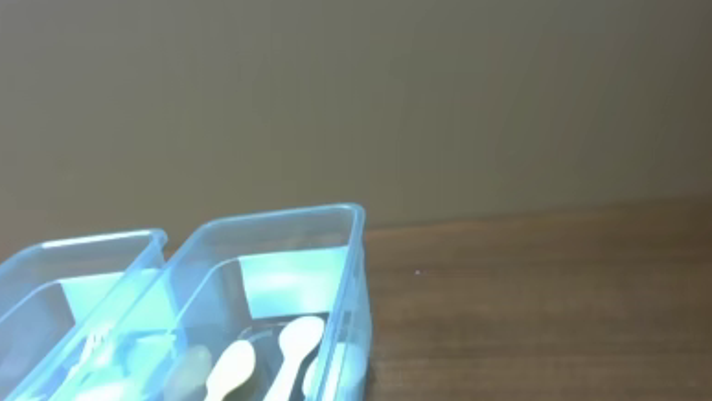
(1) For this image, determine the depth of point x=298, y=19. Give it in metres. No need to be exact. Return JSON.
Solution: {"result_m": 0.57}
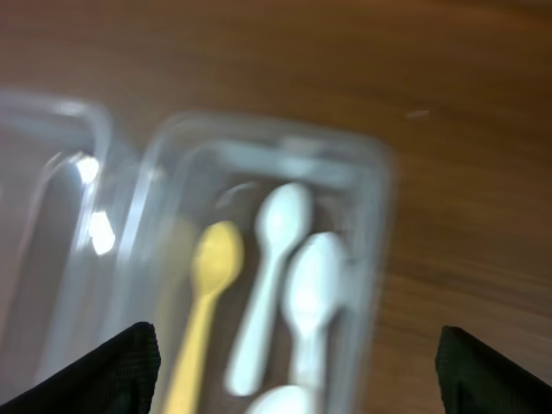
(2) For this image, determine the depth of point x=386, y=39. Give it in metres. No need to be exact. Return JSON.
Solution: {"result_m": 0.30}
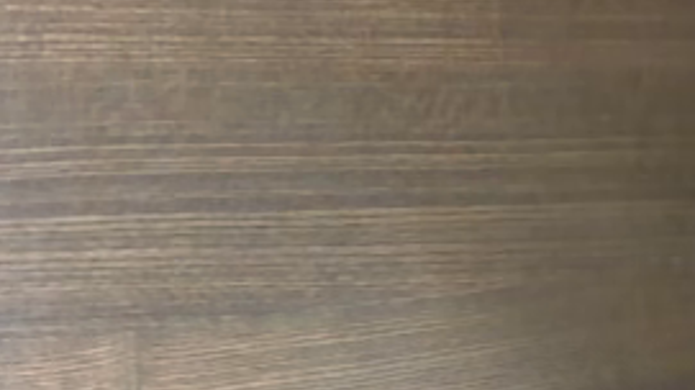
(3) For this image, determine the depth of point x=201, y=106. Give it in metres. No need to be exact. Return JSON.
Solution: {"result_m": 0.33}
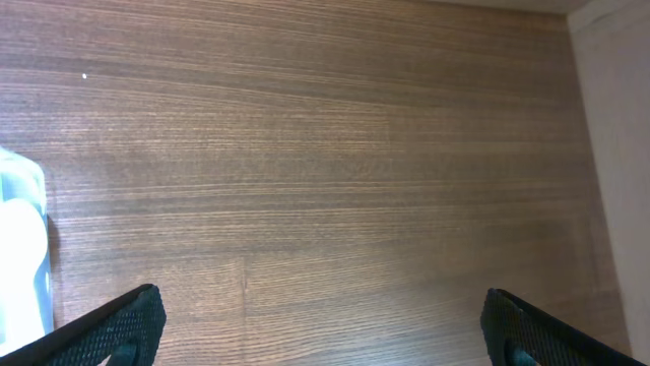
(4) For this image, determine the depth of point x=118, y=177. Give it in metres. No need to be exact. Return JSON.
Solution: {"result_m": 0.29}
